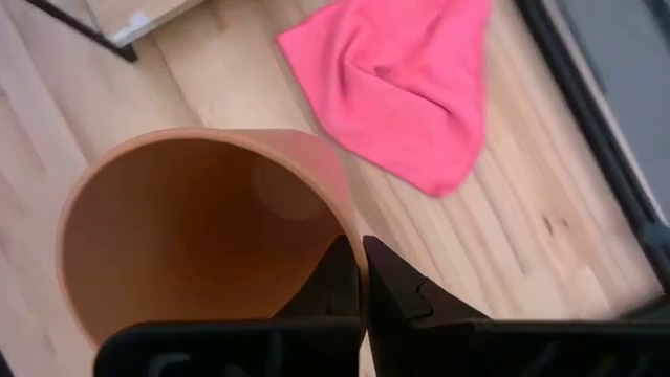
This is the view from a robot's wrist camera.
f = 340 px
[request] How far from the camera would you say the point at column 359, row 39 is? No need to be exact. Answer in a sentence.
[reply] The point at column 359, row 39 is at a depth of 0.38 meters.
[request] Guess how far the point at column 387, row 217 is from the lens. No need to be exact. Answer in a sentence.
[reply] In camera coordinates, the point at column 387, row 217 has a depth of 0.40 meters.
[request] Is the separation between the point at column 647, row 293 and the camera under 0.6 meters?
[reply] yes
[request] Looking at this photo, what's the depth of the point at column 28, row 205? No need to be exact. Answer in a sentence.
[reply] The distance from the camera to the point at column 28, row 205 is 0.39 meters.
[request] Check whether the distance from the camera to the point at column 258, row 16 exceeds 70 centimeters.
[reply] no
